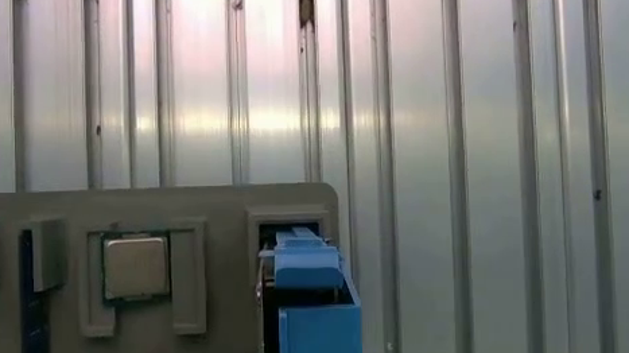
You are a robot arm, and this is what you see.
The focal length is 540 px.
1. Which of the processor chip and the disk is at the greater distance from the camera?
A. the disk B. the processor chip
B
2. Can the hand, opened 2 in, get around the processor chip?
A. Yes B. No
A
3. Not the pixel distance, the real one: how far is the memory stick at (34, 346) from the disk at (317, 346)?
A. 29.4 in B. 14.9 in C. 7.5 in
C
